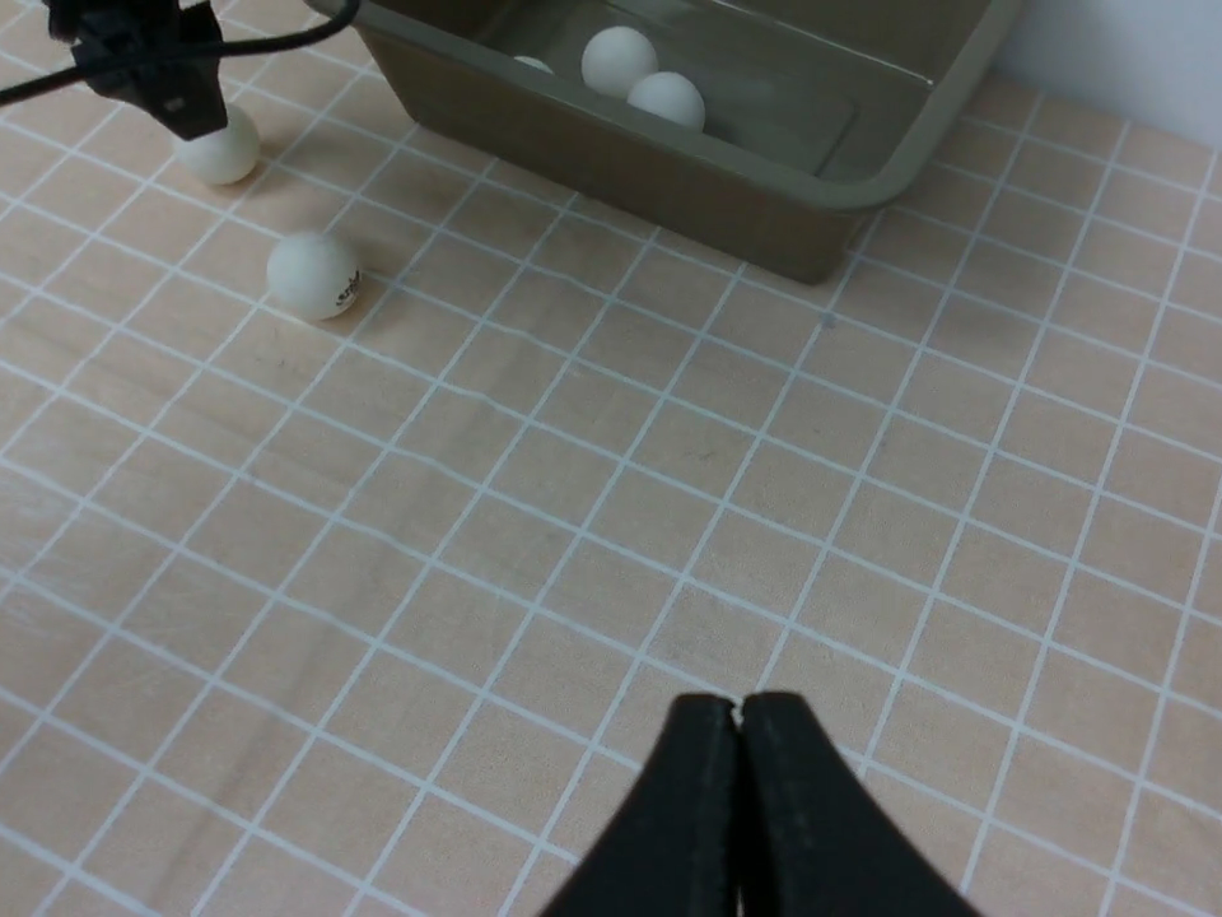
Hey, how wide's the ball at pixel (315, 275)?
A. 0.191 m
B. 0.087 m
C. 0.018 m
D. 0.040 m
D
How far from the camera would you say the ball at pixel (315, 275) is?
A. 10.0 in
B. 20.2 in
B
